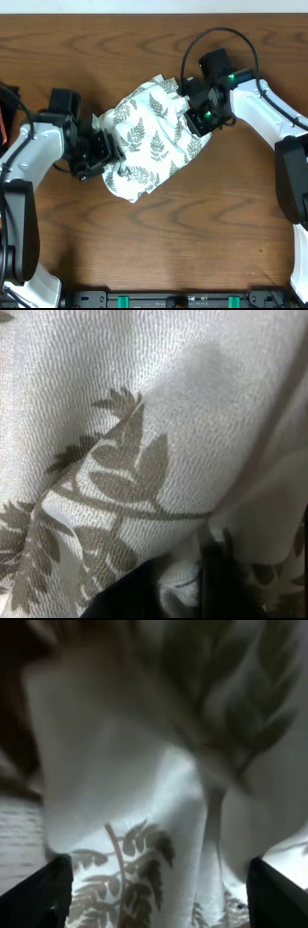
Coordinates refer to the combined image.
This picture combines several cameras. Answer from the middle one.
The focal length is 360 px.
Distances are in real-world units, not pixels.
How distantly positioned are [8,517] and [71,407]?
35mm

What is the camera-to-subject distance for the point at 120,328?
3.17 inches

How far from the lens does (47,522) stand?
8.9 centimetres

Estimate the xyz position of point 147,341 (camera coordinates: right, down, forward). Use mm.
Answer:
(-1, -28, 81)

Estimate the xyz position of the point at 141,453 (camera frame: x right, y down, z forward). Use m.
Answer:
(-0.003, -0.002, 0.077)

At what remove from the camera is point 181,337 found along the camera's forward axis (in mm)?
78

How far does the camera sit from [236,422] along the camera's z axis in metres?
0.073

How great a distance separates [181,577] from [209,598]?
13 millimetres

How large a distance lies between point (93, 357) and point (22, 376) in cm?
1.7

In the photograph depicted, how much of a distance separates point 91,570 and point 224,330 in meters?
0.059

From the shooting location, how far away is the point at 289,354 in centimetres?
7.0

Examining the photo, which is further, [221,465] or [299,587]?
[299,587]

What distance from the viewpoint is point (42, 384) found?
0.277 feet

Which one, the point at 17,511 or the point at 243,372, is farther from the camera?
the point at 17,511

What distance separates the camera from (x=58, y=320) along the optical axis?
80mm

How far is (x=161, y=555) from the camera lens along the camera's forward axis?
82 millimetres

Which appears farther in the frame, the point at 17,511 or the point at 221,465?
the point at 17,511
